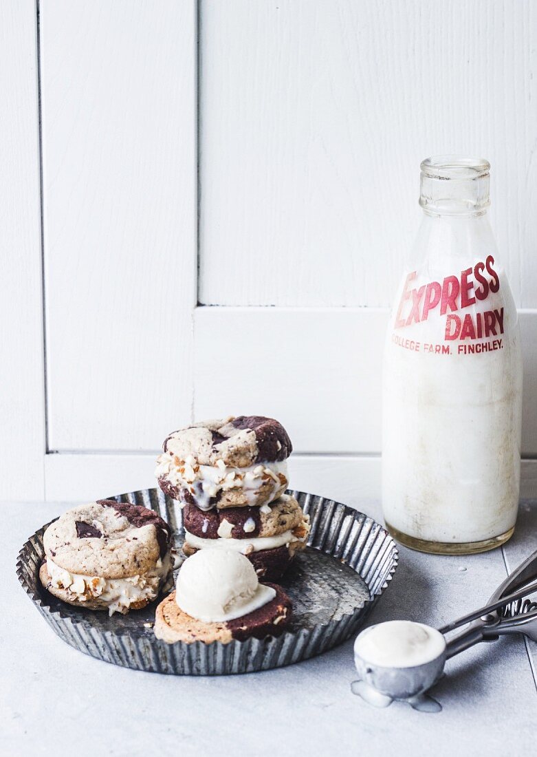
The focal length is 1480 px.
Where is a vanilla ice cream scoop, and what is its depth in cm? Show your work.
Location: (219, 587)
Endpoints: (176, 583), (275, 592)
Span in the image = sqrt((275 - 176)^2 + (592 - 583)^2) = 99 px
Actual span ≈ 5.0 cm
Depth = focal length * actual span / span in the image = 1480 * 5.0 / 99 = 74.7 cm
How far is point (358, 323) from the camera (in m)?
0.897
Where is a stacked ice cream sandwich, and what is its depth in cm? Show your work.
Location: (235, 490)
Endpoints: (191, 426), (287, 567)
Span in the image = sqrt((287 - 191)^2 + (567 - 426)^2) = 171 px
Actual span ≈ 9.2 cm
Depth = focal length * actual span / span in the image = 1480 * 9.2 / 171 = 79.6 cm
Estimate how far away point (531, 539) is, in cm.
87.5
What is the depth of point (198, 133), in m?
0.872
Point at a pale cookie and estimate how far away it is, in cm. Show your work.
Location: (223, 630)
Endpoints: (153, 629), (291, 615)
Span in the image = sqrt((291 - 153)^2 + (629 - 615)^2) = 139 px
Actual span ≈ 6.8 cm
Depth = focal length * actual span / span in the image = 1480 * 6.8 / 139 = 72.4 cm
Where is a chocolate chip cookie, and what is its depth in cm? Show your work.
Location: (107, 555)
Endpoints: (40, 566), (169, 550)
Span in the image = sqrt((169 - 40)^2 + (566 - 550)^2) = 130 px
Actual span ≈ 6.8 cm
Depth = focal length * actual span / span in the image = 1480 * 6.8 / 130 = 77.4 cm
